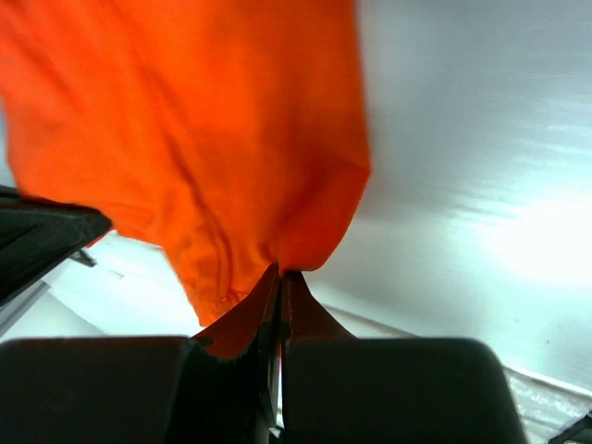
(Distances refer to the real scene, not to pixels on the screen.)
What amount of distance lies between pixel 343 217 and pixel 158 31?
9.2 centimetres

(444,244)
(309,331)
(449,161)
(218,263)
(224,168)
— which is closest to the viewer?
(309,331)

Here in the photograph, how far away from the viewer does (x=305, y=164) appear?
132 mm

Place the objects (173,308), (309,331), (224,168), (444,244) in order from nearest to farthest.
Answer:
1. (309,331)
2. (444,244)
3. (224,168)
4. (173,308)

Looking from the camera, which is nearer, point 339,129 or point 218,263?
point 339,129

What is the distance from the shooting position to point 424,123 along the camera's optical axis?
101 millimetres

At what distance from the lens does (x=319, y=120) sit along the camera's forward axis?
0.118 meters

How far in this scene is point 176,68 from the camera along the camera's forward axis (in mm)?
131

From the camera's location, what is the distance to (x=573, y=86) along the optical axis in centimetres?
7.8

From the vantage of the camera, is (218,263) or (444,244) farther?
(218,263)

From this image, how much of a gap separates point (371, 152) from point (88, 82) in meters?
0.130

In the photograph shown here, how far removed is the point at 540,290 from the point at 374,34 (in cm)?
10.7

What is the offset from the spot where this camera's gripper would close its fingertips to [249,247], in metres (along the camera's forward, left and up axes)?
(0.024, 0.018, 0.008)

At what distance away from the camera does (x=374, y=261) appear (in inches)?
6.40

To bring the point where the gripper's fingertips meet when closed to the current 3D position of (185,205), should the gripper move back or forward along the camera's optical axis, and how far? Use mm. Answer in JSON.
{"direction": "forward", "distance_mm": 30}

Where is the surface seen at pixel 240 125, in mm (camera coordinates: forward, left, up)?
(135, 21, 37)

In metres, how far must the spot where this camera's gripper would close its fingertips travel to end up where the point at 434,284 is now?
0.064

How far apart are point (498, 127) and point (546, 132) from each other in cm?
1.1

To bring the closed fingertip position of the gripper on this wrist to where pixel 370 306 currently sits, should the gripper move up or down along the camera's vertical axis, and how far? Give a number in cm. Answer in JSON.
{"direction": "down", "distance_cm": 2.5}

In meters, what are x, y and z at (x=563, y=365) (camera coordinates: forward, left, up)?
(0.158, -0.117, -0.062)

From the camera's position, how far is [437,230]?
13.1 cm

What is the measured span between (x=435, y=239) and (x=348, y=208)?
3.4 centimetres

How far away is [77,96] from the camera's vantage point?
169 mm

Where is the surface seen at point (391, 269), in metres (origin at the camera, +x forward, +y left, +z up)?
(0.161, -0.041, -0.020)

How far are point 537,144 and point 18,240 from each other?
0.239 metres

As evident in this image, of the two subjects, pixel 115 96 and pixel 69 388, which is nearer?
pixel 69 388

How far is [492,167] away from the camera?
0.102 metres
